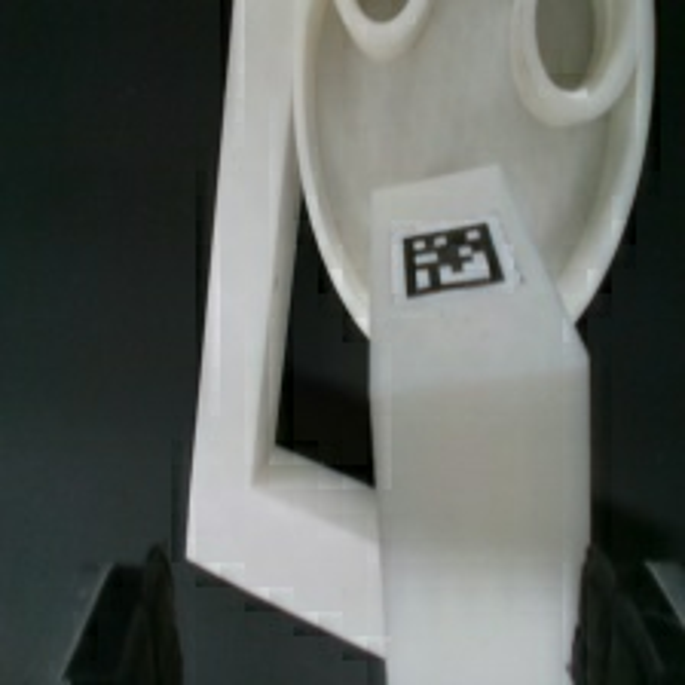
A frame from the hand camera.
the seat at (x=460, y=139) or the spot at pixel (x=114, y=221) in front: The seat at (x=460, y=139)
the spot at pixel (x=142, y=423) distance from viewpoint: 7.6 inches
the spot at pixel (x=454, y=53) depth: 6.2 inches
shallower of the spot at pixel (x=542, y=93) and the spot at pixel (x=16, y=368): The spot at pixel (x=542, y=93)
